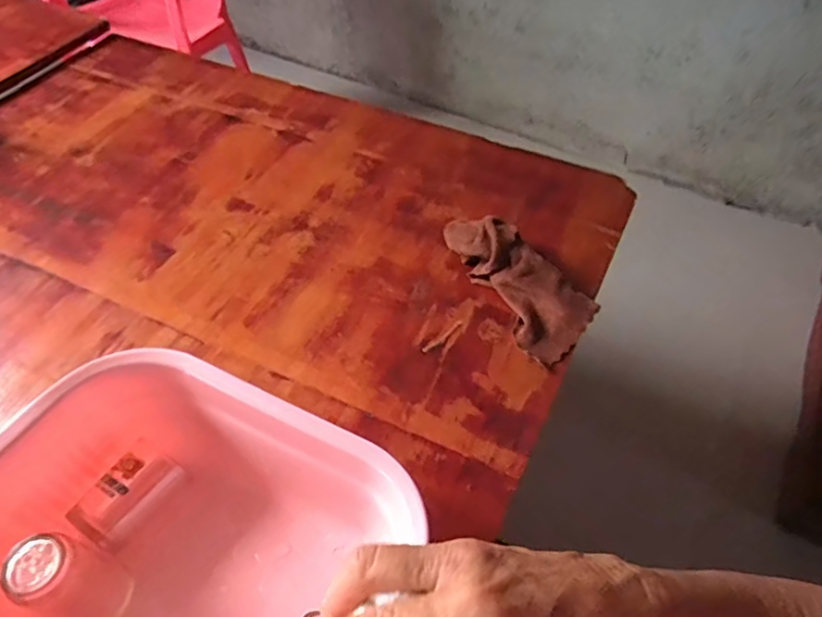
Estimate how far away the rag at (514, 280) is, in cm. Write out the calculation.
Edge pixels: (446, 224), (576, 345)
Physical size: about 19.3 cm
Size in pixels = sqrt((576 - 446)^2 + (345 - 224)^2) = 178 px
Focal length: about 560 px
Distance = focal length * physical size / size in pixels = 560 * 19.3 / 178 = 60.7 cm
